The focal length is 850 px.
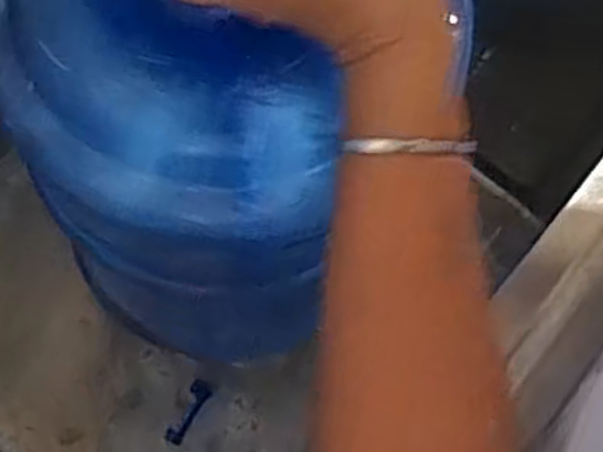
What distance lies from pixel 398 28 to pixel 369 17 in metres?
0.012

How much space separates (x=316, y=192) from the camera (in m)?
0.396

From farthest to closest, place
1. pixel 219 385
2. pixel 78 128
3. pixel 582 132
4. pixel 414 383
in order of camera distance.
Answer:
1. pixel 582 132
2. pixel 219 385
3. pixel 78 128
4. pixel 414 383

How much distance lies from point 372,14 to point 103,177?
0.489 ft

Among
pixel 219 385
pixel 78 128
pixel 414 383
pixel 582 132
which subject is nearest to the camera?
pixel 414 383

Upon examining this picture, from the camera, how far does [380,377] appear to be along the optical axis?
313 mm

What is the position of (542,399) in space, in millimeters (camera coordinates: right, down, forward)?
(121, 87, 455)

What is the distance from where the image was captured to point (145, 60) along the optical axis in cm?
40.5

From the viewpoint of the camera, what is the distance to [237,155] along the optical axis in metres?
0.396

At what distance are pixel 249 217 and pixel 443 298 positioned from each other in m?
0.110

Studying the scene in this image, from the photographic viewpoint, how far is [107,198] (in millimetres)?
401

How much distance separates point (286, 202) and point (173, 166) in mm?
55

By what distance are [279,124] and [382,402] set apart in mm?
149

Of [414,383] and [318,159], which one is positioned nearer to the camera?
[414,383]

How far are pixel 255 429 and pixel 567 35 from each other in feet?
1.584

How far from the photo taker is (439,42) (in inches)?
13.33

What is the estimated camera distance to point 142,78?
1.316ft

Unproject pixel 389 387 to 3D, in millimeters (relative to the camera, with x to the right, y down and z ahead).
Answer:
(30, 57, 312)

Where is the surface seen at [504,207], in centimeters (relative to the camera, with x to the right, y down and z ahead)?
(20.2, -2.0, 88.0)

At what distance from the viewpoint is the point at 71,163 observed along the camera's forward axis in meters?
0.395

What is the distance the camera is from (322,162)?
0.394 meters

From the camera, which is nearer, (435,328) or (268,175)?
(435,328)

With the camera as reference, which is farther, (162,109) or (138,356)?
(138,356)
